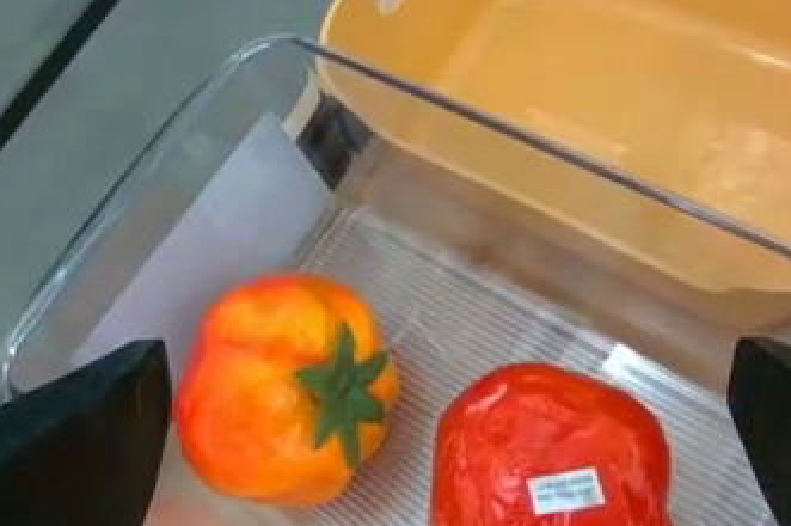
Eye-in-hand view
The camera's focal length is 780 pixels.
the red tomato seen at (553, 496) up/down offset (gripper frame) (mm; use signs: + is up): -84
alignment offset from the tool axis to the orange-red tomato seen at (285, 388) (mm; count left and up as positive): +41, -72
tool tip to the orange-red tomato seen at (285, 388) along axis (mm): 120
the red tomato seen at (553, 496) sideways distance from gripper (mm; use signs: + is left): -38
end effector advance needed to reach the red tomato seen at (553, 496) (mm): 82
